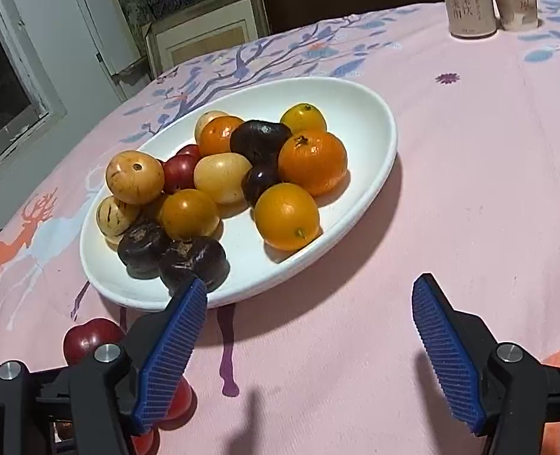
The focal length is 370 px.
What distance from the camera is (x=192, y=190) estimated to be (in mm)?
237

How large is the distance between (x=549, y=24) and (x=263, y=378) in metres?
0.513

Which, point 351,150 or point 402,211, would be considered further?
point 351,150

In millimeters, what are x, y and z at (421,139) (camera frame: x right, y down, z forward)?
(107, -65, 257)

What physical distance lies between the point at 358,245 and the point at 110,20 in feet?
5.626

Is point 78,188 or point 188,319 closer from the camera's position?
point 188,319

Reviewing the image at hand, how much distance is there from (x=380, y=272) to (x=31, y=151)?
1460 mm

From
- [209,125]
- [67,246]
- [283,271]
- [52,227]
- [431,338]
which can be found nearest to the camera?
[431,338]

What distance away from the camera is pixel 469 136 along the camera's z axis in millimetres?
239

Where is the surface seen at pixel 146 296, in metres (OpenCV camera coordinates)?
(-0.083, 0.044, 0.215)

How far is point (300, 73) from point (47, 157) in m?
1.250

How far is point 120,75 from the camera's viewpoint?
148.3 centimetres

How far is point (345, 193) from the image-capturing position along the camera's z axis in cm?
23.2

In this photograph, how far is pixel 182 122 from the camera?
0.360 m

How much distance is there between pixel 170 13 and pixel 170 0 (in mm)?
124

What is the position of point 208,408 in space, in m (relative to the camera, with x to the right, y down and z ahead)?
(-0.037, 0.091, 0.165)

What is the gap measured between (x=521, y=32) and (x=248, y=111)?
1.175ft

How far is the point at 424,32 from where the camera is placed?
0.421 metres

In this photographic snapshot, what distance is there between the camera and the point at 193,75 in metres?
0.604

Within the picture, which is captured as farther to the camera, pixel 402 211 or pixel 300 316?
pixel 402 211

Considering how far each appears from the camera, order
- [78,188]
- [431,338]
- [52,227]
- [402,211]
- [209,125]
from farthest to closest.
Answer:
[78,188] > [52,227] > [209,125] > [402,211] > [431,338]

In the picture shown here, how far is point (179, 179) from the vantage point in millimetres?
268

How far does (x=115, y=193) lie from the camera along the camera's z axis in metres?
0.244
